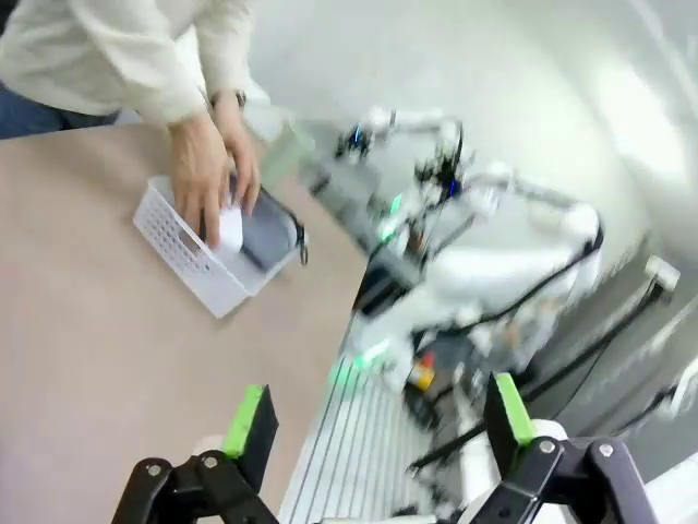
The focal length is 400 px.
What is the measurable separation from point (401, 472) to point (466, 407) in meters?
0.374

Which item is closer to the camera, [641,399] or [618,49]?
[618,49]

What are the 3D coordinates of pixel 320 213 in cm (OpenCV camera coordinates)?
(-8.3, -15.5, 112.0)

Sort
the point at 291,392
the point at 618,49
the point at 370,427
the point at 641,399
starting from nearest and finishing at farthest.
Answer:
the point at 291,392
the point at 370,427
the point at 618,49
the point at 641,399

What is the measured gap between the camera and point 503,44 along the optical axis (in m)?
2.557

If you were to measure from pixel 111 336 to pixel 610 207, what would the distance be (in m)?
3.785

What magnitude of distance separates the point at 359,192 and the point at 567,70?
1965 millimetres

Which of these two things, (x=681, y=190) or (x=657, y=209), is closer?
(x=681, y=190)

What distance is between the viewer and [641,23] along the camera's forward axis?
1.280m

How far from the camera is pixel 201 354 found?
46.7 cm

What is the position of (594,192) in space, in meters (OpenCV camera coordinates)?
(2.171, -0.664, 2.986)

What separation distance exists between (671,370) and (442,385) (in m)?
2.519

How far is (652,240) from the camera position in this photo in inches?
121.27

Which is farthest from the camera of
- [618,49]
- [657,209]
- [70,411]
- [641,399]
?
[657,209]

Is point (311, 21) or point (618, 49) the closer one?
point (618, 49)

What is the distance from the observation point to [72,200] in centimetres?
43.1

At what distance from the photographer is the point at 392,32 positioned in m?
2.629

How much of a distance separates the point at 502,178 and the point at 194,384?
3.218ft

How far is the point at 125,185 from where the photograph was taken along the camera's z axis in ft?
1.776

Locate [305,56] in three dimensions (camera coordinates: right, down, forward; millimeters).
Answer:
(-335, -1644, 2767)

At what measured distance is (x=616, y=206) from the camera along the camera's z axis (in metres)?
3.010

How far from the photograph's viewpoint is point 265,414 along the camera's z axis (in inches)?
5.08

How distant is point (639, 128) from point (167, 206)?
2.897 m
